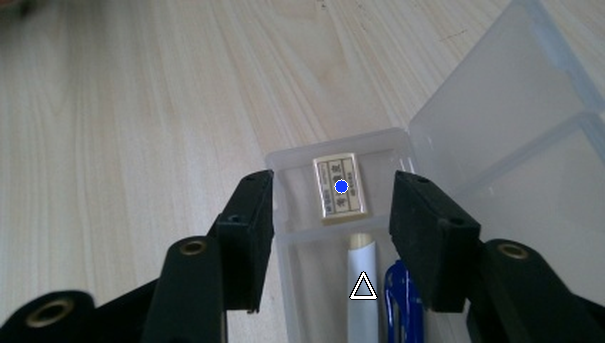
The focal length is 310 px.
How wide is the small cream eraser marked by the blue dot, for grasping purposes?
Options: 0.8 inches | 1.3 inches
0.8 inches
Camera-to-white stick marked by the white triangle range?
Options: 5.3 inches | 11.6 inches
5.3 inches
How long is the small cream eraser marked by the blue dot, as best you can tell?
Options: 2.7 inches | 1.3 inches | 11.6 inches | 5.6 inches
1.3 inches
